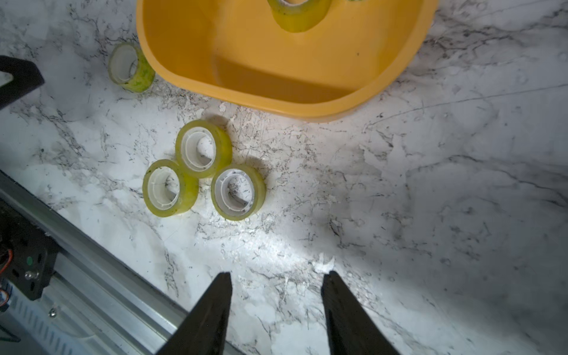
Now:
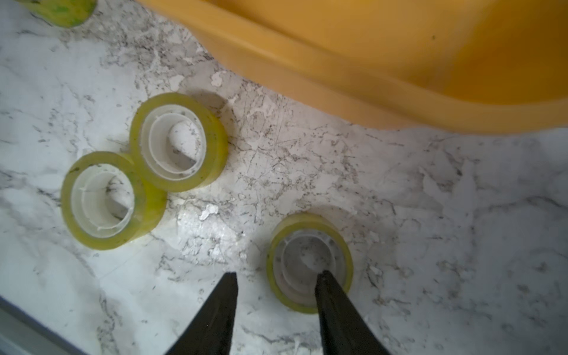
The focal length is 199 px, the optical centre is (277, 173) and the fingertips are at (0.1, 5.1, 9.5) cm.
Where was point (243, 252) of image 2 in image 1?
[247, 217]
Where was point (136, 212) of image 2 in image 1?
[180, 192]
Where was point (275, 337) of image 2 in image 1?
[271, 274]
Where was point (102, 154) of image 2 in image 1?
[161, 161]
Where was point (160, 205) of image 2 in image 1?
[195, 190]
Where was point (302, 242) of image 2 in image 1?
[283, 207]
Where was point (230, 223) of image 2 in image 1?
[237, 198]
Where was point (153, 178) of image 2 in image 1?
[188, 171]
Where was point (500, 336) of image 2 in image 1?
[441, 268]
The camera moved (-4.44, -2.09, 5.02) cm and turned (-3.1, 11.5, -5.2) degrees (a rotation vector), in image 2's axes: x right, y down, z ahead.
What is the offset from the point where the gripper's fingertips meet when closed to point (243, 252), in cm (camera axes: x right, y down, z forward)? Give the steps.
Same point in image 1: (247, 217)
Lens distortion: small
With the camera's turn undone = (247, 217) rotated by (3.1, -11.5, 5.2) degrees = (201, 203)
Parallax in y = 203 - 252 = -49 px
Pixels from centre = 203 - 173 = 30 px
Depth = (focal length * move down - pixels from centre * move ahead) / parallax = (199 * (-2.09) - 30 * 5.02) / (-49) = (-415.91 - 150.6) / (-49) = -566.51 / (-49) = 11.6 cm
Right of the camera ~ -2.0 cm
Down from the camera ~ 4.3 cm
From the fingertips = (right, down, depth) - fingertips = (-2.0, 4.3, 11.6) - (0.1, 5.1, 9.5) = (-2.1, -0.8, 2.1) cm
Between the fingers? no
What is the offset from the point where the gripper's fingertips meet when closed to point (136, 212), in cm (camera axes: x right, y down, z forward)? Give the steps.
Same point in image 1: (180, 192)
Lens distortion: small
With the camera's turn undone = (180, 192) rotated by (3.1, -11.5, 5.2) degrees = (124, 171)
Parallax in y = 171 - 212 = -41 px
Pixels from centre = 171 - 173 = -2 px
Depth = (focal length * move down - pixels from centre * move ahead) / parallax = (199 * (-2.09) - (-2) * 5.02) / (-41) = (-415.91 - (-10.04)) / (-41) = -405.87 / (-41) = 9.9 cm
Right of the camera = (x - centre x) * depth / focal length = (136 - 277) * 9.9 / 199 = -7.0 cm
Down from the camera = (y - centre y) * depth / focal length = (212 - 173) * 9.9 / 199 = 1.9 cm
From the fingertips = (right, down, depth) - fingertips = (-7.0, 1.9, 9.9) - (0.1, 5.1, 9.5) = (-7.1, -3.2, 0.4) cm
Between the fingers? no
